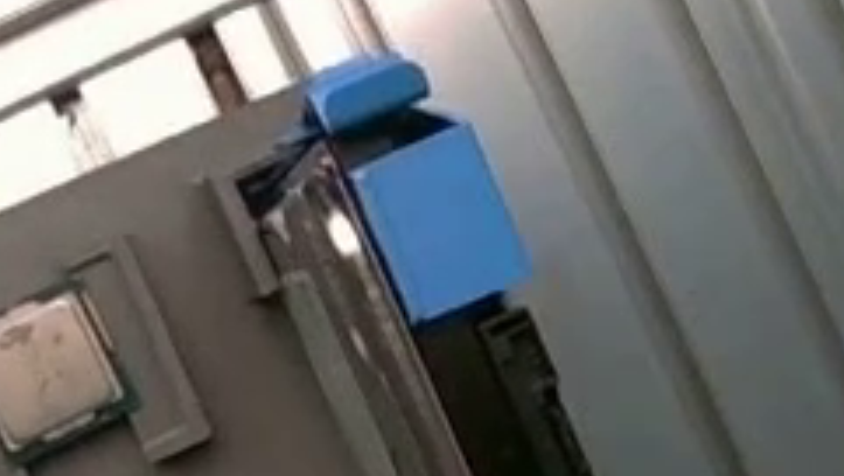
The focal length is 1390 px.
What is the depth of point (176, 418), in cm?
35.8
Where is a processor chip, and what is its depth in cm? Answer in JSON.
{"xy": [40, 369], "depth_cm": 35.2}
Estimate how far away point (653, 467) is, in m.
0.377
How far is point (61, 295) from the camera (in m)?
0.352
